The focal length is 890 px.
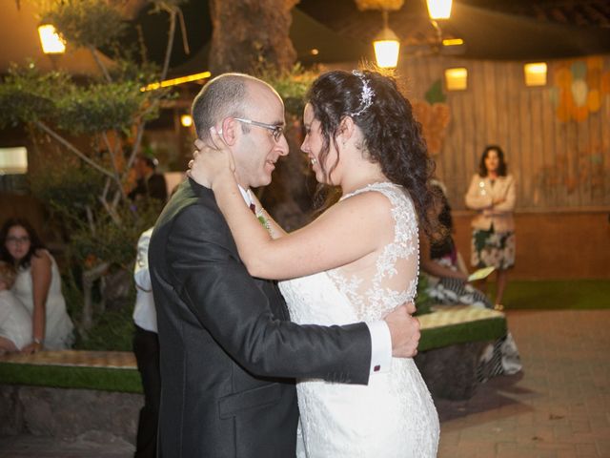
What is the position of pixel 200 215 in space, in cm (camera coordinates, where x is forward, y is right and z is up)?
(243, -28, 4)

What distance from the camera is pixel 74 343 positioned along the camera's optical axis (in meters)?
7.39

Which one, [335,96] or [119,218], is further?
[119,218]

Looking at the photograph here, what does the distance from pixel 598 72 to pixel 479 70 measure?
6.05 ft

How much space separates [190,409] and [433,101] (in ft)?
41.0

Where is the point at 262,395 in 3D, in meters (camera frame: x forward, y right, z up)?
(2.55, -0.12, -0.48)

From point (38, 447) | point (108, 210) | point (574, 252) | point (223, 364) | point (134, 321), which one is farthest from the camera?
point (574, 252)

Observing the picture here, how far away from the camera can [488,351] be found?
7488mm

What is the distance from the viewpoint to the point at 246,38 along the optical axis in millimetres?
7773

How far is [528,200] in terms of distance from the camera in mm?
14328

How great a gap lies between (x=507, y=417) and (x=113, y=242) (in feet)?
10.5

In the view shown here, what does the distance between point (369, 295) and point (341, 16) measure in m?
13.5

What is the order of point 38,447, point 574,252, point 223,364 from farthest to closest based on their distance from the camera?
point 574,252, point 38,447, point 223,364

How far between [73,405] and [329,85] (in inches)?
166

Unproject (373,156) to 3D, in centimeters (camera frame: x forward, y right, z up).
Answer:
(275, 21, 23)

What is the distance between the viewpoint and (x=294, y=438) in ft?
8.91

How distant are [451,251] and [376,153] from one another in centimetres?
503

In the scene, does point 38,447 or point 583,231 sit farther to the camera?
point 583,231

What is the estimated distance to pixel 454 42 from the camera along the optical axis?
12172 millimetres

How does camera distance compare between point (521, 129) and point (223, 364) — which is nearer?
point (223, 364)

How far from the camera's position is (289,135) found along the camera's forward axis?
7359 millimetres

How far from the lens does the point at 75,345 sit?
24.2ft

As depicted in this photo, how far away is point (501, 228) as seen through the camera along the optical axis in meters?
10.5
